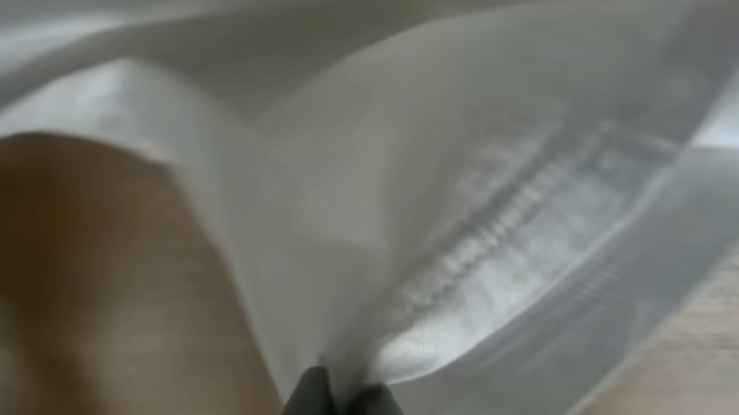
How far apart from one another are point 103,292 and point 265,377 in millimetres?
111

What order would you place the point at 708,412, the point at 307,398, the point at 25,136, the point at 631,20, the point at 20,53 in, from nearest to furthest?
1. the point at 307,398
2. the point at 631,20
3. the point at 20,53
4. the point at 25,136
5. the point at 708,412

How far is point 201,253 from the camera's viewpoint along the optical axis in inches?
12.24

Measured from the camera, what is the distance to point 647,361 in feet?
1.005

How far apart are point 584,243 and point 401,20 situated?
135mm

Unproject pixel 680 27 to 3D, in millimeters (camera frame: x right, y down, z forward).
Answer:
(126, -73, 232)

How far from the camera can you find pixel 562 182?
26.1 centimetres

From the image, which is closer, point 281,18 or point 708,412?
point 281,18

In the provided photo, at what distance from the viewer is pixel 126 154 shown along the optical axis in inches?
11.36

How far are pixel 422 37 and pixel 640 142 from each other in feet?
0.346

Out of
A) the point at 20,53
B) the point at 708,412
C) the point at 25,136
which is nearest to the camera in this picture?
the point at 20,53

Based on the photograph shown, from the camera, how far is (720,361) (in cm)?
30.1

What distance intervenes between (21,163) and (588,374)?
329 millimetres

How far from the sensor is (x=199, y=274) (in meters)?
0.318

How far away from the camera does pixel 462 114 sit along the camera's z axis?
255 millimetres

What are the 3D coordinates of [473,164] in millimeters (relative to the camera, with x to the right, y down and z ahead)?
(47, -20, 261)

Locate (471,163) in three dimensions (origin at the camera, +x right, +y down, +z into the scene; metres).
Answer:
(0.046, -0.020, 0.260)

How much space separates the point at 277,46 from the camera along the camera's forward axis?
0.259 metres

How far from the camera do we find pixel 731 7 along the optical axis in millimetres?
226

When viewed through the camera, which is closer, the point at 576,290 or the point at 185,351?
the point at 576,290

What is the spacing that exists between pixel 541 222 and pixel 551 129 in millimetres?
44

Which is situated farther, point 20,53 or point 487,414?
point 487,414

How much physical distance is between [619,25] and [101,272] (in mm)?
299
